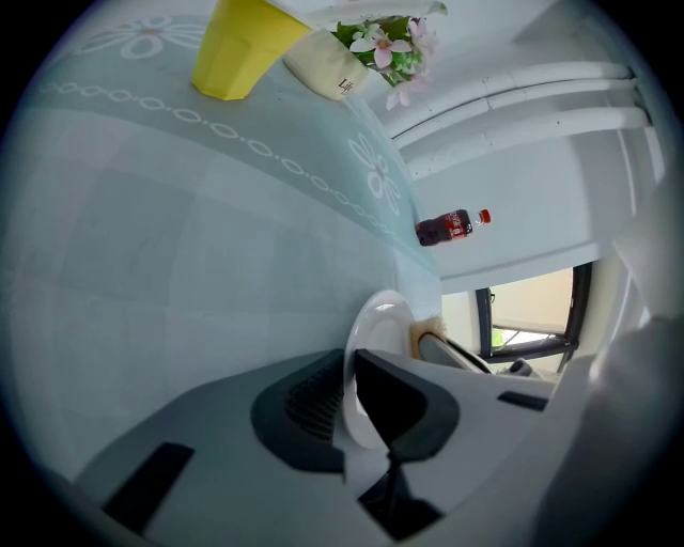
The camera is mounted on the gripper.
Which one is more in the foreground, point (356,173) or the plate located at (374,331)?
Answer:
The plate located at (374,331)
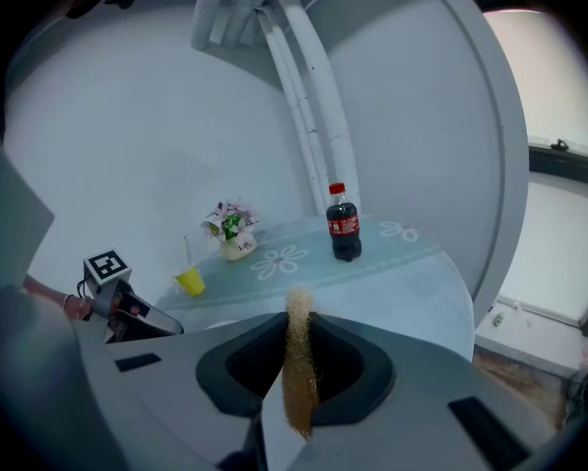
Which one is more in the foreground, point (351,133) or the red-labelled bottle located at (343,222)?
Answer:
The red-labelled bottle located at (343,222)
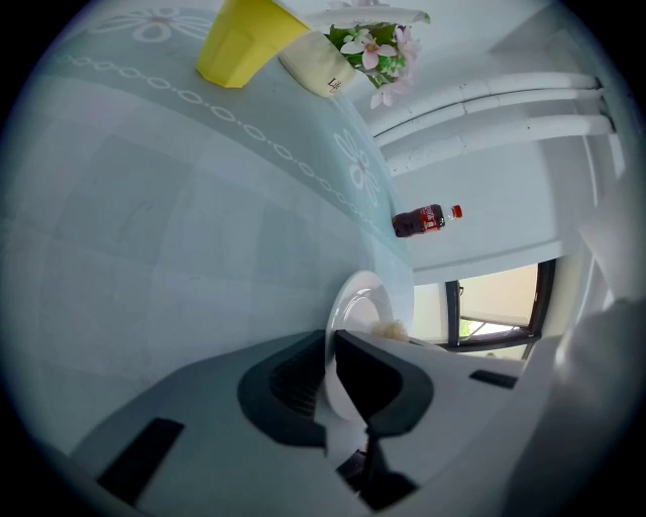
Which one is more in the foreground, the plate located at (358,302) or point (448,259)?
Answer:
The plate located at (358,302)
